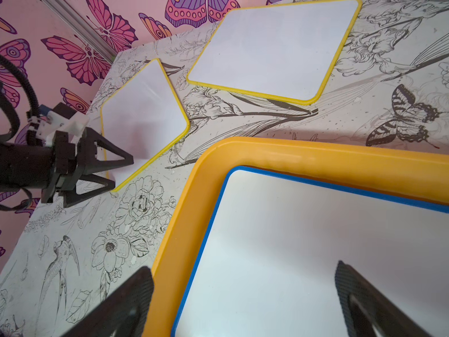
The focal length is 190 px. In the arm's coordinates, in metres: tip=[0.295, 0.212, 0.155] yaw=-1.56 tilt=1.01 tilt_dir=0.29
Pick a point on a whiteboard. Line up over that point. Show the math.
Whiteboard: at (443, 262)
Going straight down, the gripper lands at: (297, 278)
Error right in the picture ≈ 0.131 m
Error up in the picture ≈ 0.013 m
Picture right, in the arm's axes = (cos(yaw), sin(yaw)) = (cos(-1.56), sin(-1.56)) = (0.011, -1.000)
Picture up, in the arm's axes = (-sin(yaw), cos(yaw)) = (1.000, 0.011)
Move = error right * picture right + error up * picture up = 0.131 * (0.011, -1.000) + 0.013 * (1.000, 0.011) = (0.014, -0.131) m
Goal = tip + move = (0.295, 0.212) + (0.014, -0.131) = (0.309, 0.081) m
Length of the move = sqrt(0.014^2 + (-0.131)^2) = 0.132 m
Lined up to begin with (within 0.02 m)? 0.132 >= 0.02, so no
